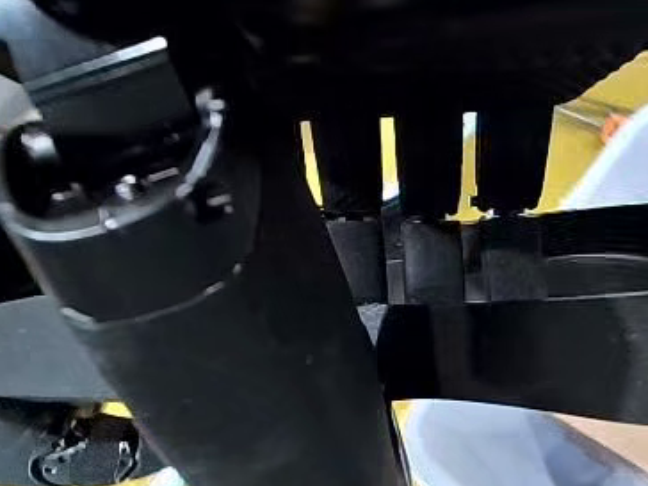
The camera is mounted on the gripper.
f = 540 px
<question>is pixel <289, 2> further away than 5 inches from cam</question>
<answer>no</answer>
<question>Which sits further from the lens, pixel <292, 433> or pixel <463, 262>? Answer in a sentence.</question>
<answer>Pixel <463, 262> is deeper.</answer>
<question>Estimate how far from the lens pixel <291, 358> is. (in inches) Tell me briefly.</question>
<answer>About 2.6 inches from the camera.</answer>
